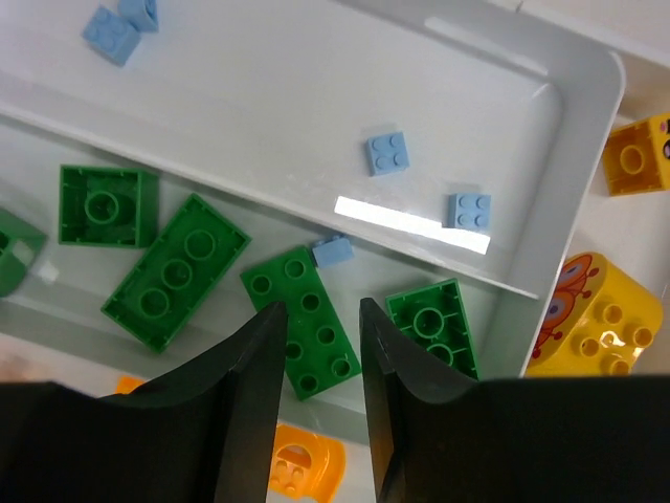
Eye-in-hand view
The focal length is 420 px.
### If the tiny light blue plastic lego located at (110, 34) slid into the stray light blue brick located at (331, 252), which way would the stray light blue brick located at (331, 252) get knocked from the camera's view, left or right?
right

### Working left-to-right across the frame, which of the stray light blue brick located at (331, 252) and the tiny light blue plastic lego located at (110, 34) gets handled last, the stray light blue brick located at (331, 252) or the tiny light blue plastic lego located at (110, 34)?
the stray light blue brick

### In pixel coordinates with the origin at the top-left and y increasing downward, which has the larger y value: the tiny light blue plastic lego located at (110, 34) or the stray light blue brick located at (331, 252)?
the stray light blue brick

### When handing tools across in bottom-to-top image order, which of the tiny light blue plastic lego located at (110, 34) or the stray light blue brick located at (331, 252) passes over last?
the tiny light blue plastic lego

